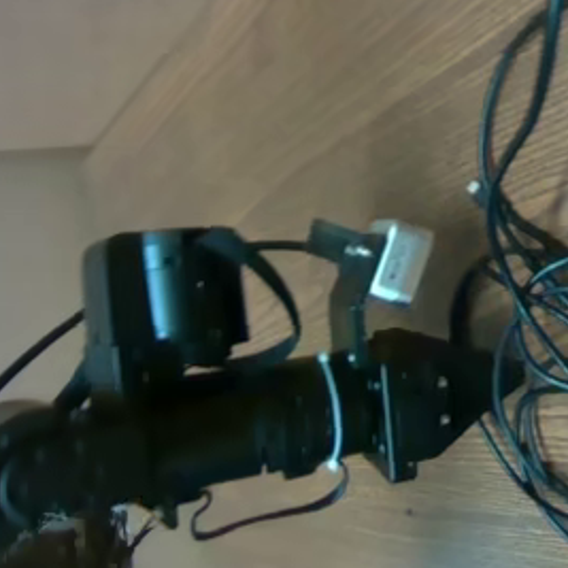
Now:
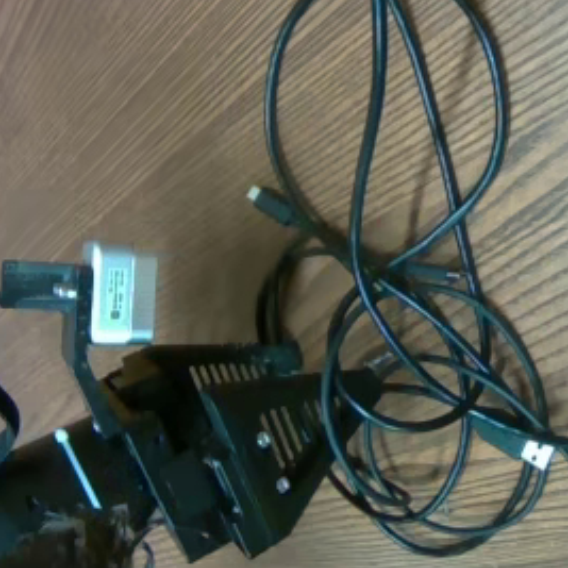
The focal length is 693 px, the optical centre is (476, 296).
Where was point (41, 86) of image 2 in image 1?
[294, 24]
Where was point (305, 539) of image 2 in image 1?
[468, 465]
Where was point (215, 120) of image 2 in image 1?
[447, 71]
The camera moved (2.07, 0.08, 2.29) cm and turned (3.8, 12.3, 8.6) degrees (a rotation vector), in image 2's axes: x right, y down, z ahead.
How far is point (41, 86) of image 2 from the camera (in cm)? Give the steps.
Same point in image 1: (294, 24)
Lens distortion: too large to triangulate
Depth ≈ 44.4 cm
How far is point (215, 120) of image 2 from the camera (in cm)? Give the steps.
Same point in image 1: (447, 71)
Lens distortion: small
Corrected for the turn = (447, 71) rotated by (-3.8, -12.3, -8.6) degrees = (266, 132)
Disparity in x = 266 − 215 = 51 px
Pixels from centre = 266 − 476 = -210 px
Depth = (focal length × move right − pixels from centre × move ahead) ÷ disparity = (693 × 2.07 − (-210) × 2.29) ÷ 51 = (1434.51 − (-480.9)) ÷ 51 = 1915.41 ÷ 51 = 37.6 cm
